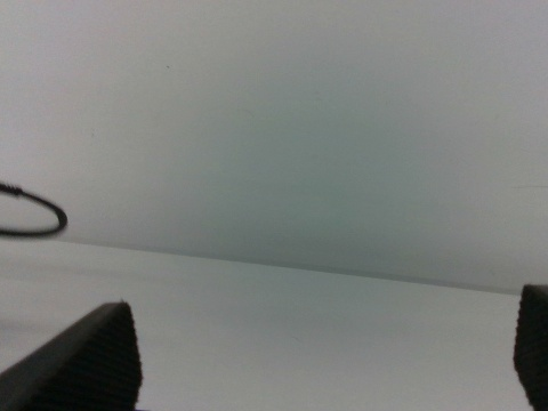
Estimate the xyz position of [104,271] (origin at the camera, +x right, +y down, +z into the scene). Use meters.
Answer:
(-0.181, 0.070, 0.564)

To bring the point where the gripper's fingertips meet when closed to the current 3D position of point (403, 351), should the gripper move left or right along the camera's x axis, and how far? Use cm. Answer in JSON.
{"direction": "right", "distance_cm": 10.9}

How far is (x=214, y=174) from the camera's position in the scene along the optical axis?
0.626m

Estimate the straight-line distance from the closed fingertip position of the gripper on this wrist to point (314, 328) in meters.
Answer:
0.395

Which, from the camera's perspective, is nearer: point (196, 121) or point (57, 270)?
point (57, 270)

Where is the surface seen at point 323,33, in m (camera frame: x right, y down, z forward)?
(0.054, -0.187, 0.560)

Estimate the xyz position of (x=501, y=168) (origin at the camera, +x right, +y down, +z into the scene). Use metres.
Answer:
(0.272, -0.044, 0.603)

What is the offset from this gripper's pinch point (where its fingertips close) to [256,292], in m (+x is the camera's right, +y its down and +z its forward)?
(-0.033, 0.062, 0.439)

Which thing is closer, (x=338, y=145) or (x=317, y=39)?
(x=317, y=39)

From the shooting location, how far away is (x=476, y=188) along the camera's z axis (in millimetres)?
614

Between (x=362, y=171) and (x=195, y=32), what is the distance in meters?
0.245

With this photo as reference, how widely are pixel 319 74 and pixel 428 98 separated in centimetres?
12.8

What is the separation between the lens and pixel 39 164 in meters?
0.632

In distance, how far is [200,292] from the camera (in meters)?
0.543

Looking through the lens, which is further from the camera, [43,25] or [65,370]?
[43,25]

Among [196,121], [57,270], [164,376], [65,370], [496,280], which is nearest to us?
[65,370]

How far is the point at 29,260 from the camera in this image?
1.857 ft

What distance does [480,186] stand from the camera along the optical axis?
61.2 centimetres

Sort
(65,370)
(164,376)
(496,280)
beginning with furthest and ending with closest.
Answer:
(496,280)
(164,376)
(65,370)

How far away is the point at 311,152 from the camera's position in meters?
0.609

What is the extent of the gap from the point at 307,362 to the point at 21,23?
0.467m

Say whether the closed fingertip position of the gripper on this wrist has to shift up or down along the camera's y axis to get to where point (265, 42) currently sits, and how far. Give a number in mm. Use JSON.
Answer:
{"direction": "up", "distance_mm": 211}

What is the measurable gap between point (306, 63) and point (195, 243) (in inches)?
10.30

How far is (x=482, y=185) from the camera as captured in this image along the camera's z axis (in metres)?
0.612

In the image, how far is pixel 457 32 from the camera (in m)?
0.552

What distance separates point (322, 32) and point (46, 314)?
39.3 centimetres

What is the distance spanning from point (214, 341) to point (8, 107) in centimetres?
37.0
